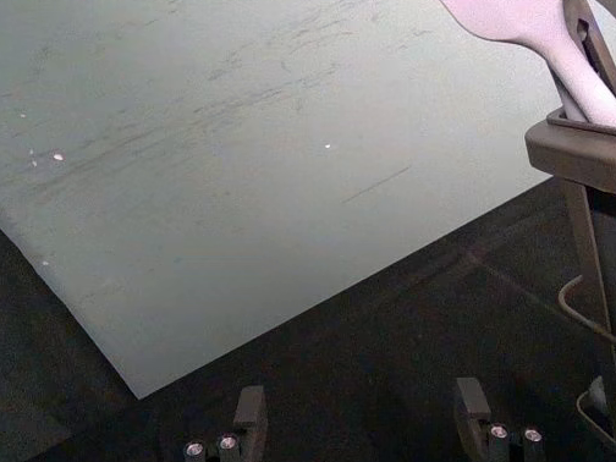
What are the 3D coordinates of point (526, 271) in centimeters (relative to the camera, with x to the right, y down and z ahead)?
(17.5, 3.3, 37.6)

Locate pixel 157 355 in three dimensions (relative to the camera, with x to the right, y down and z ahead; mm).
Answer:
(-219, 180, 725)

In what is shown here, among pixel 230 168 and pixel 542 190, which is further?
pixel 230 168

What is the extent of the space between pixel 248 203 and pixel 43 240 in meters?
0.263

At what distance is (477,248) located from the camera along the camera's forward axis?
0.425m

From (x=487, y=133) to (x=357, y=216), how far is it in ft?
0.822

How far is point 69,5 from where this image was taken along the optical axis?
0.552m

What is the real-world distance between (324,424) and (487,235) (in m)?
0.222

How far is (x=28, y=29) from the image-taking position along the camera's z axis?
0.551 meters

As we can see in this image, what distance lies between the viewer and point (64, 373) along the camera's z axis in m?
0.633

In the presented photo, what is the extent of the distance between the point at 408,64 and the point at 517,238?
36.7 centimetres

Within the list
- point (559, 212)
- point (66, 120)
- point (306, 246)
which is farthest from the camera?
point (306, 246)

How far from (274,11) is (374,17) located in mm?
139

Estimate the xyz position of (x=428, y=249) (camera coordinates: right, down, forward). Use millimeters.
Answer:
(117, 18, 461)

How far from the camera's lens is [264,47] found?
0.620m

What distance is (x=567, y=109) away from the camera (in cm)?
16.3

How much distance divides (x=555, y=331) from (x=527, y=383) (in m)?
0.046

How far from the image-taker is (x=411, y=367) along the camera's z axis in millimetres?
354

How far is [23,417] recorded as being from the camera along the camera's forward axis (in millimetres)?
616

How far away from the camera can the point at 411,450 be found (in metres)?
0.299

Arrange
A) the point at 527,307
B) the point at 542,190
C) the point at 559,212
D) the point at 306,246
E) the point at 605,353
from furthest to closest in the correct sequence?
1. the point at 306,246
2. the point at 542,190
3. the point at 559,212
4. the point at 527,307
5. the point at 605,353

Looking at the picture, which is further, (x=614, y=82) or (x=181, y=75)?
(x=181, y=75)

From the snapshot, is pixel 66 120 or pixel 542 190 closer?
pixel 542 190
